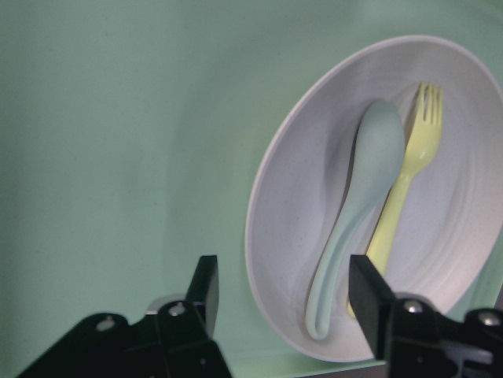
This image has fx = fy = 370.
gripper cam: up or down to line up with the fork at pixel (400, 190)?
Answer:
Up
The fork at pixel (400, 190): how far in front of the fingers, along the direction the hand points?
Answer:
About 80 mm
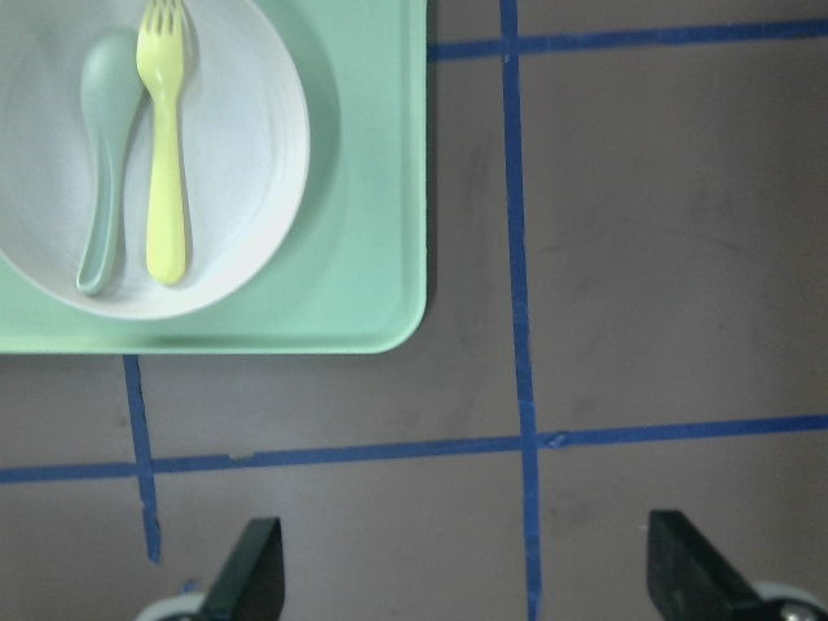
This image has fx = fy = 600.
gripper cam: up or down to line up with the plate at pixel (246, 141)?
Answer:
Up
The plate at pixel (246, 141): how far in front of the fingers, along the direction the hand points?
Answer:
About 206 mm
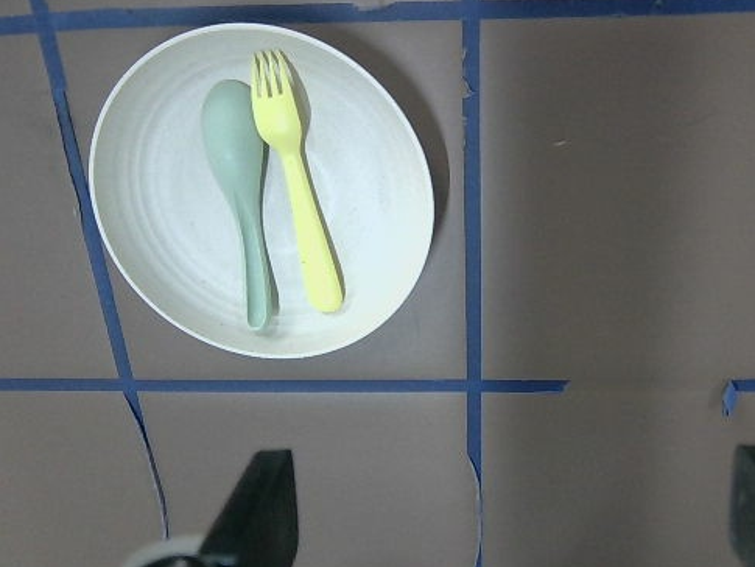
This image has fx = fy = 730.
gripper cam: up or down to line up with the pale yellow fork at pixel (299, 186)?
Answer:
Up
The pale yellow fork at pixel (299, 186): how far in front of the fingers, along the direction the hand points?
Answer:
About 281 mm
